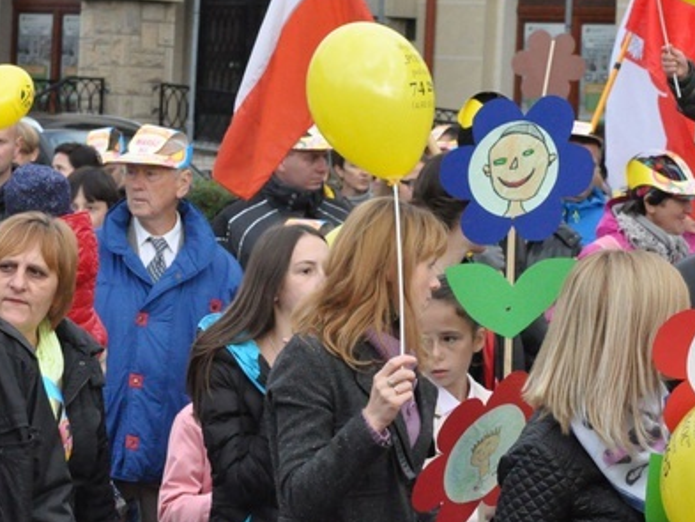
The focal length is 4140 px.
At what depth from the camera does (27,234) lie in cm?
1224

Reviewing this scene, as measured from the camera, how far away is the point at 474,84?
47.4 metres

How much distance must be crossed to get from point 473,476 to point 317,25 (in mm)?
8116

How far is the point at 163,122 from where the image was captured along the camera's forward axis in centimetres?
4613

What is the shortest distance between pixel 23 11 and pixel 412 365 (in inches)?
1758

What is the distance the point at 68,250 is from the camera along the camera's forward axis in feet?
40.3

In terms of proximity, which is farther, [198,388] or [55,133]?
[55,133]

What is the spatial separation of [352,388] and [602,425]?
141 cm

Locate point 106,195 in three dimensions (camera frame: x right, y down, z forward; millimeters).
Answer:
(-1135, -309, 19555)

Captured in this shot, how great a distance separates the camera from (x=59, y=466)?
9.54 m

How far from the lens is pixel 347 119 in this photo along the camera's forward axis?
426 inches

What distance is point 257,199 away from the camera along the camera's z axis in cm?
1924

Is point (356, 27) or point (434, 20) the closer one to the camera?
point (356, 27)

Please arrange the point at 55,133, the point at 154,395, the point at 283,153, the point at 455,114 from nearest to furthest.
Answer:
the point at 154,395
the point at 283,153
the point at 55,133
the point at 455,114

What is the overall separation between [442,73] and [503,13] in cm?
103

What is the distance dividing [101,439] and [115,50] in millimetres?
33646

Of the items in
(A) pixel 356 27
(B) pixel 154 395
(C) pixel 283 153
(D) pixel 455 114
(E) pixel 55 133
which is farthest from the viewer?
(D) pixel 455 114

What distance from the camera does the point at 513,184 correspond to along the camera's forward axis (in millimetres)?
11062

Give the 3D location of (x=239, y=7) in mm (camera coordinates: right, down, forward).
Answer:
(-1304, -3057, 50009)

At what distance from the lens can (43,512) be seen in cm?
943

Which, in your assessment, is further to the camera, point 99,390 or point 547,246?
point 547,246

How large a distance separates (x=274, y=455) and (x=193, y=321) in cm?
489

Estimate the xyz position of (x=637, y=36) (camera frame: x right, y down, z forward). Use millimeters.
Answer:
(1490, -1154, 21215)
